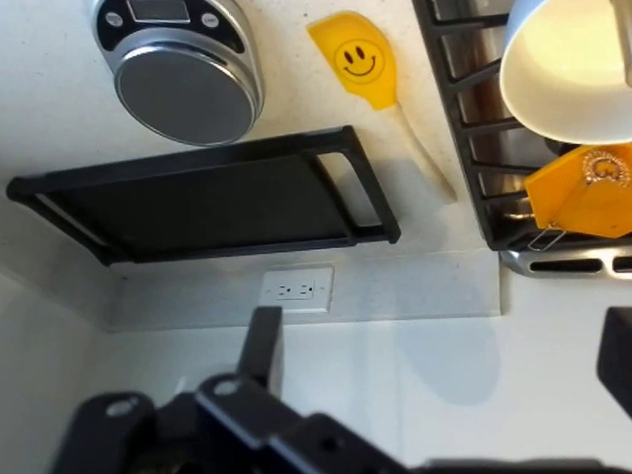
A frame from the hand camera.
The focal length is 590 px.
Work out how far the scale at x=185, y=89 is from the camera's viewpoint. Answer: About 0.534 meters
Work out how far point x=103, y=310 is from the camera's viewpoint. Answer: About 1.079 meters
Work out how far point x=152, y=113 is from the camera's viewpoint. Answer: About 0.566 meters
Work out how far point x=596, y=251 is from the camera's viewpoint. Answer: About 0.747 meters
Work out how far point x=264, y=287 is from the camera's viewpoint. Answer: About 1.007 meters
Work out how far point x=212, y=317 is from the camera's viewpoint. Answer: About 1.022 meters
